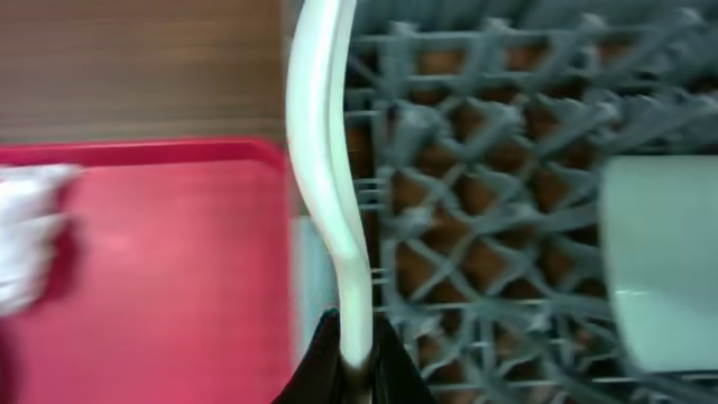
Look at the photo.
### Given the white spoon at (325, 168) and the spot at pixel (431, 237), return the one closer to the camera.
The white spoon at (325, 168).

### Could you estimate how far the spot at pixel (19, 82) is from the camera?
32.1 centimeters.

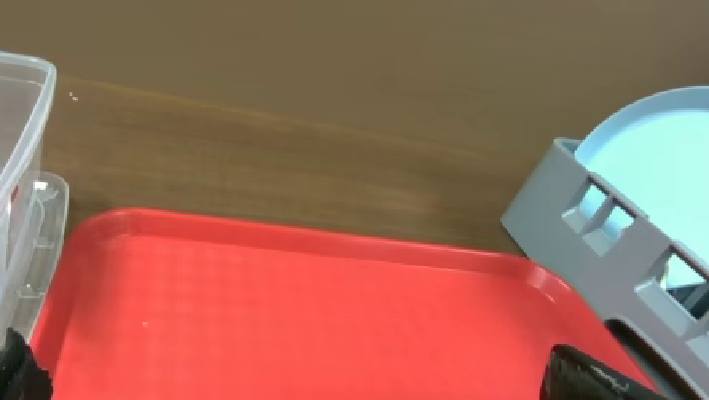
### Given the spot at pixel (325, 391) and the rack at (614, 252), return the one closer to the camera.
The spot at pixel (325, 391).

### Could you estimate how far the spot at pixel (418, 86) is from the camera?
64.8 centimeters.

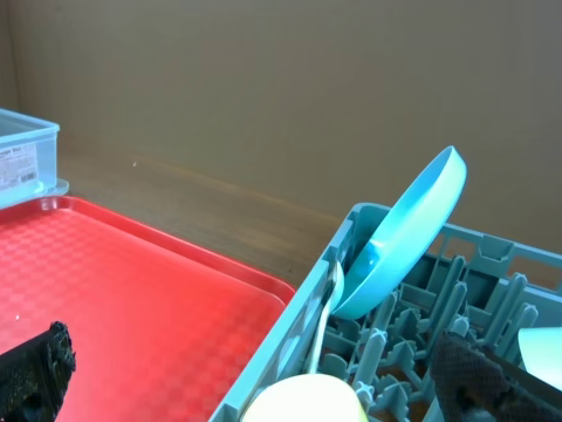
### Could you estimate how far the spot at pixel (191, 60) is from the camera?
66.1 centimeters.

